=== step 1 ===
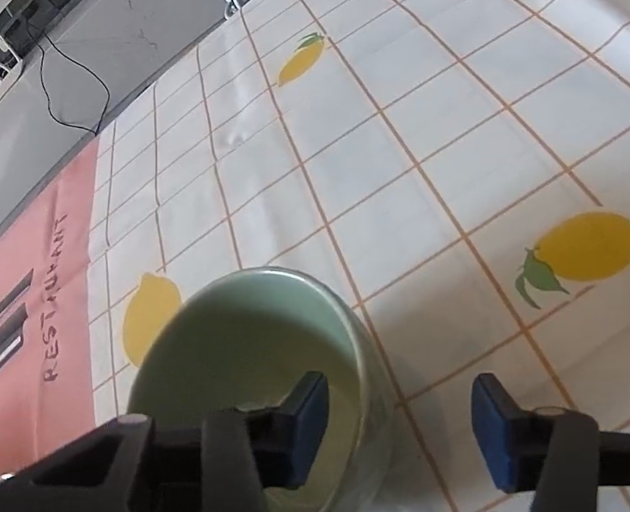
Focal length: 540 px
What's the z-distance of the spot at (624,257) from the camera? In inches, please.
Its depth is about 6.4 inches.
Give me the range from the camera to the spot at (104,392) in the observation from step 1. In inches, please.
Around 10.9 inches.
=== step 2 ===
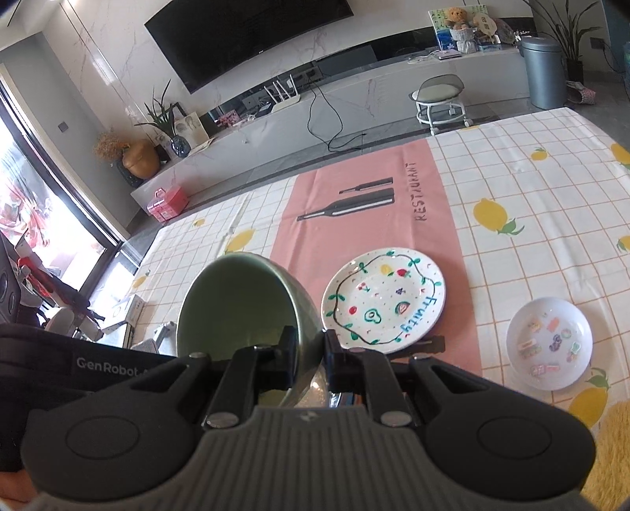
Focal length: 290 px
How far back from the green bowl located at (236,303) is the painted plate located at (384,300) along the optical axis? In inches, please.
Around 6.2 inches, I think.
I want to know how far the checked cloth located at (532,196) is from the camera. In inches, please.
About 12.5 inches from the camera.
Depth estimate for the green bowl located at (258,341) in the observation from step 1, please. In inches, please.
6.9 inches or so.
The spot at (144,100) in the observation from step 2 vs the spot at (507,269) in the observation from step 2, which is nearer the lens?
The spot at (507,269) in the observation from step 2 is the nearer one.
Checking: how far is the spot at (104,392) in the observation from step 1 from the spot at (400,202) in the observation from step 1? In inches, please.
Straight line: 7.4 inches.
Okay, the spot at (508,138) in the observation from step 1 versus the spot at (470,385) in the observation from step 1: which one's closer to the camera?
Should be the spot at (470,385) in the observation from step 1.
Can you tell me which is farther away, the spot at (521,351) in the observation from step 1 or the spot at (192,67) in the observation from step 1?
The spot at (192,67) in the observation from step 1 is farther.
